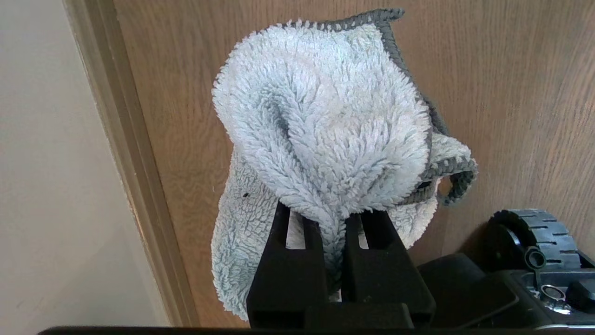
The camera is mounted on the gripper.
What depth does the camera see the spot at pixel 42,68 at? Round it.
about 31 centimetres
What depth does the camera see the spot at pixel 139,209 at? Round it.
about 46 centimetres
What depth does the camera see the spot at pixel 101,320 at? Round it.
about 39 centimetres
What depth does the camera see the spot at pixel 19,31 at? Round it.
about 28 centimetres
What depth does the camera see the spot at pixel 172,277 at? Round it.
about 55 centimetres
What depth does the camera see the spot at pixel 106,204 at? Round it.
about 40 centimetres
